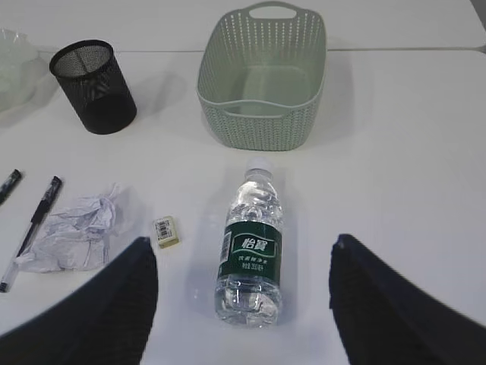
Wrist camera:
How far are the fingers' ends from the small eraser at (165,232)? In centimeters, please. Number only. 31.3
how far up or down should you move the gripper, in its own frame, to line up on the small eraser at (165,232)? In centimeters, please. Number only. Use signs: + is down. 16.5
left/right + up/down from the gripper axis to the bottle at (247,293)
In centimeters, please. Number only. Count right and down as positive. 0.8, 16.1
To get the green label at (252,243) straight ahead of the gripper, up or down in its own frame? down
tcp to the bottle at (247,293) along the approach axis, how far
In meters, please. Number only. 0.152
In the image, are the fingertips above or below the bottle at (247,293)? above
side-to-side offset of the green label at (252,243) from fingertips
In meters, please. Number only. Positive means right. 0.014
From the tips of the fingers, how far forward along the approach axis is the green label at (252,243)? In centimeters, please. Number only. 18.9
